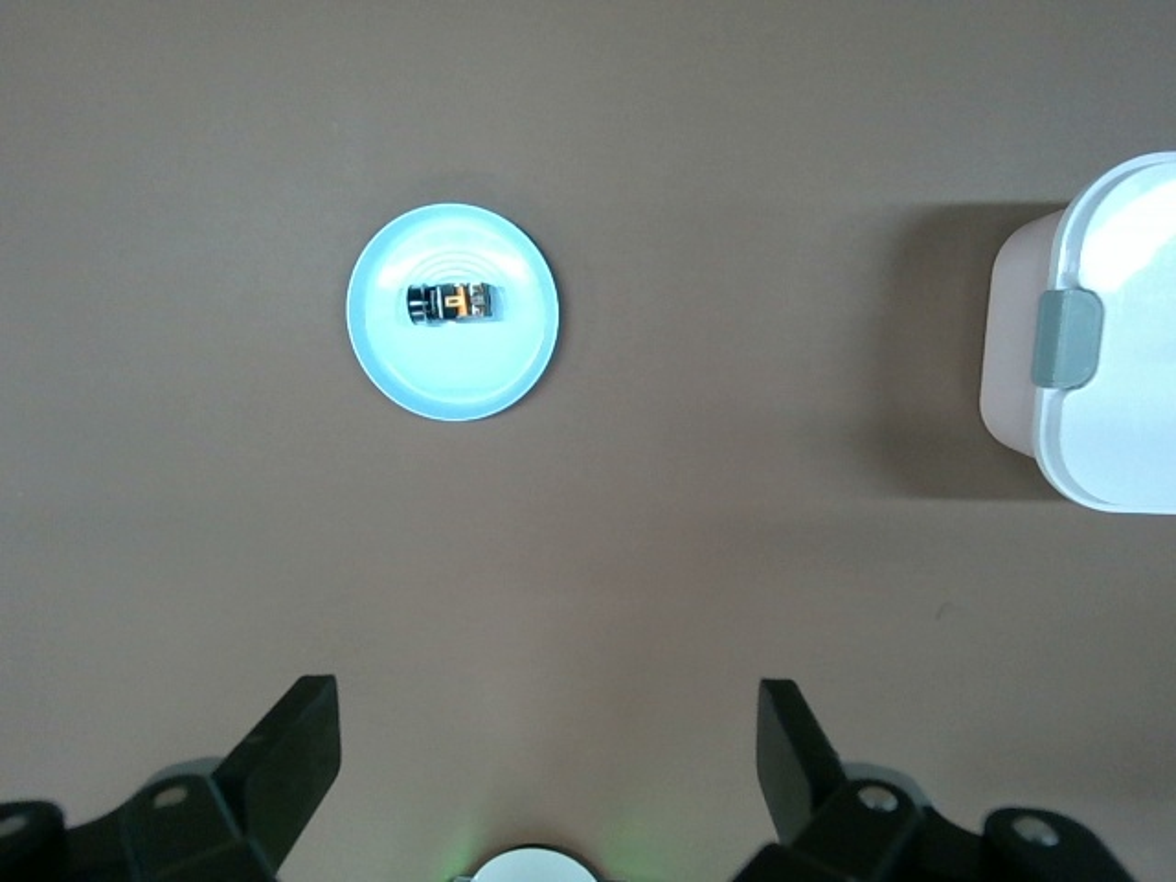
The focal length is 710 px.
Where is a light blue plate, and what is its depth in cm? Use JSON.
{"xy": [454, 375], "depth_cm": 63.9}
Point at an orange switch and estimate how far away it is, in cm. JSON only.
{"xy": [454, 302], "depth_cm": 59.9}
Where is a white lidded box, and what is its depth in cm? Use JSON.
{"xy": [1103, 350], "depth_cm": 46.8}
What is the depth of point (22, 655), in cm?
70.6
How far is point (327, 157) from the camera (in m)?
0.614
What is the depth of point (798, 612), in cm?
67.1
